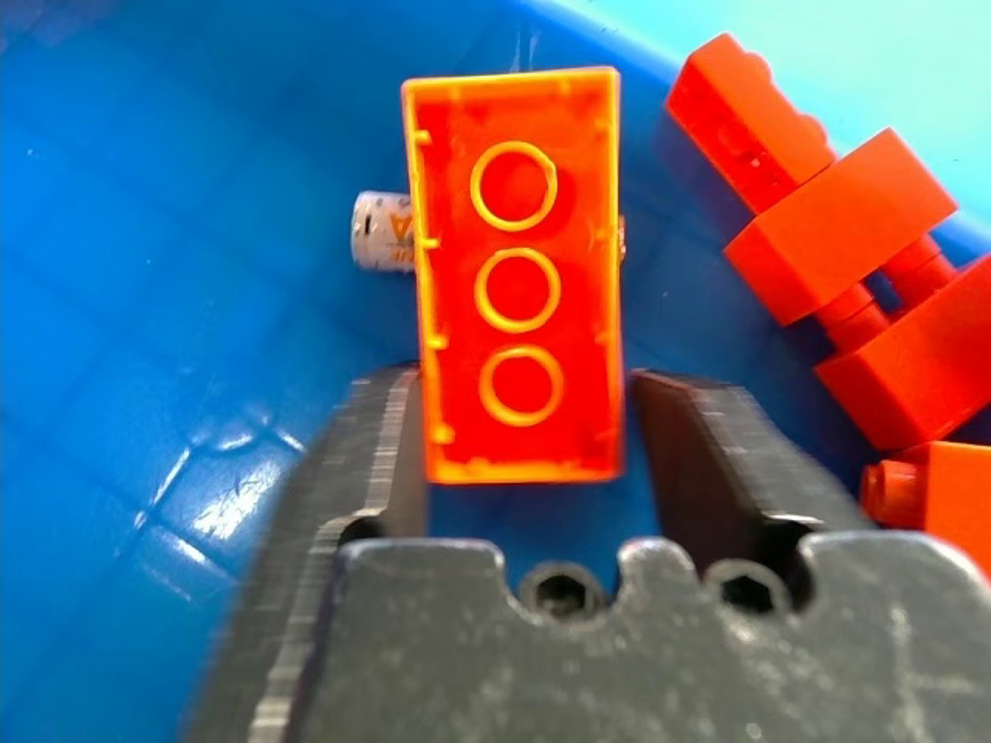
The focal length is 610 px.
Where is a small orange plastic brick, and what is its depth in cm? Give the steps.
Pixel: (511, 154)
Endpoints: (510, 75), (518, 480)
Size in pixels = √((518 - 510)² + (480 - 75)²) = 405 px
True size ≈ 6.0 cm
Distance = focal length × true size / size in pixels = 610 × 6.0 / 405 = 9.0 cm
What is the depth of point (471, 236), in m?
0.093
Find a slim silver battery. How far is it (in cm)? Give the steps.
Pixel: (383, 215)
Endpoints: (382, 192), (382, 270)
Size in pixels = 270 - 192 = 78 px
True size ≈ 1.4 cm
Distance = focal length × true size / size in pixels = 610 × 1.4 / 78 = 10.9 cm
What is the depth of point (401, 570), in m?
0.050
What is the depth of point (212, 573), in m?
0.106
